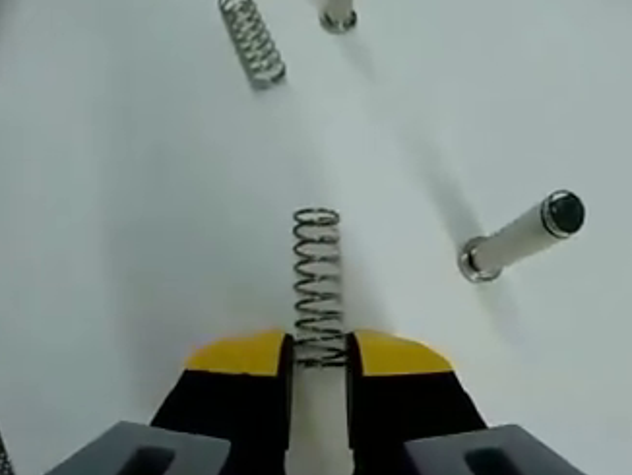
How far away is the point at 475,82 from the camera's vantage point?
0.16m

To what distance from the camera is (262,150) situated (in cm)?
14.8

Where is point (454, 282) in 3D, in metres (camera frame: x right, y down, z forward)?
(0.047, 0.016, 0.136)

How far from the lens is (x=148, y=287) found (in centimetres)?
13.4

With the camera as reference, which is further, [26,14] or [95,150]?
[26,14]

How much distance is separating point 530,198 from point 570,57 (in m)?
0.09

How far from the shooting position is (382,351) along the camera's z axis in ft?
0.34

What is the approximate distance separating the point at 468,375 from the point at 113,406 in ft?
0.39

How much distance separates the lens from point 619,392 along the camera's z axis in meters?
0.12

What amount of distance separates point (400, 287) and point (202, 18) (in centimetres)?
14.5

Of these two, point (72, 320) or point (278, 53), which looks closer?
point (72, 320)

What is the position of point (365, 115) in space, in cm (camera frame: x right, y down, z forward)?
(1.9, -4.6, 15.2)

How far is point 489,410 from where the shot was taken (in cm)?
12.4

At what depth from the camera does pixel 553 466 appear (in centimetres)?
5.3

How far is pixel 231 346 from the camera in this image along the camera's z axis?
104 mm

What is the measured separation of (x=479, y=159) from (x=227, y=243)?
98mm

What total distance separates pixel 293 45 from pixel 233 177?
0.07 m

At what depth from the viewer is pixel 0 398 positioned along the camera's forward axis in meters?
0.12

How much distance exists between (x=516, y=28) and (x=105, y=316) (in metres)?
0.22

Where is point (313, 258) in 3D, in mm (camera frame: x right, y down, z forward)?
(-1, 7, 138)

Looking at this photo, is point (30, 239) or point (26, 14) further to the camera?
point (26, 14)
